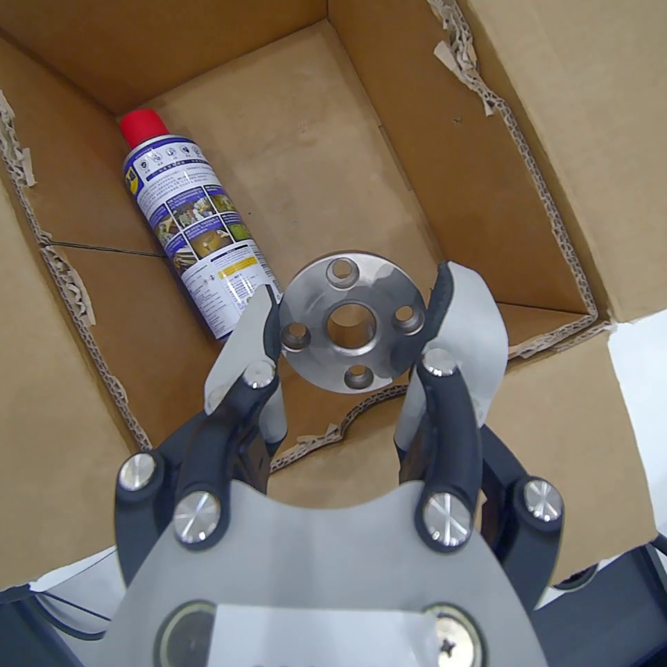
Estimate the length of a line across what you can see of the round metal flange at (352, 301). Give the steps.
True span: about 5.5 cm
Opposite edges: (352, 252), (352, 392)
Span in pixels = 392 - 252 = 140 px
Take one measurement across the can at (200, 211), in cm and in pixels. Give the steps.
True span: about 6.1 cm
Opposite edges: (157, 236), (228, 195)
Span in pixels = sqrt((228 - 157)^2 + (236 - 195)^2) = 82 px
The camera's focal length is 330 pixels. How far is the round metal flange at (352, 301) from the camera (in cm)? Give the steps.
Depth = focal length * true span / span in pixels = 330 * 5.5 / 140 = 13.0 cm
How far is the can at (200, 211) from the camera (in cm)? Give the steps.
Depth = focal length * true span / span in pixels = 330 * 6.1 / 82 = 24.5 cm
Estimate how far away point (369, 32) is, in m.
0.233
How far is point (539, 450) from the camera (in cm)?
15.3
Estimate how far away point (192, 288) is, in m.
0.248
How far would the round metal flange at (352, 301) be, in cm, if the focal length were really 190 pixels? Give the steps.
Depth = focal length * true span / span in pixels = 190 * 5.5 / 140 = 7.5 cm
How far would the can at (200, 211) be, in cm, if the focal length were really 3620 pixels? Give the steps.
Depth = focal length * true span / span in pixels = 3620 * 6.1 / 82 = 269.3 cm
